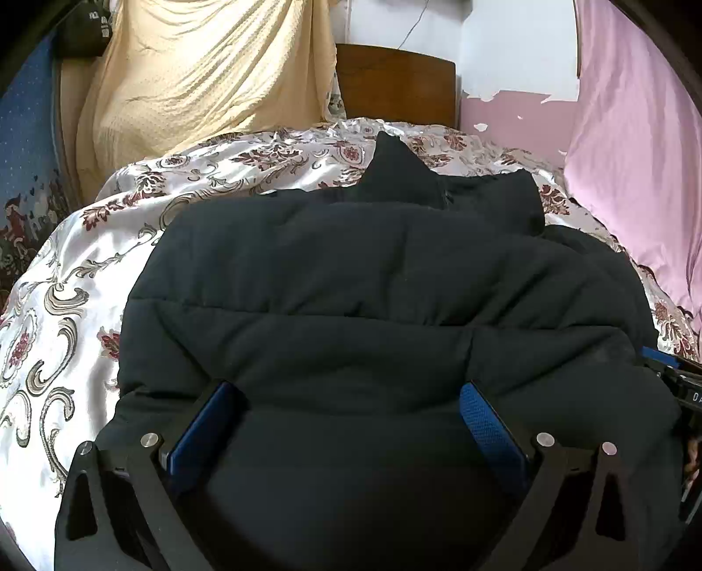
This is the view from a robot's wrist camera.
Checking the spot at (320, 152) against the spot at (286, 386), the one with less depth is the spot at (286, 386).
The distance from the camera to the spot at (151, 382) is 9.9 centimeters.
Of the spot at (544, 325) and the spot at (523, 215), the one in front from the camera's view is the spot at (544, 325).
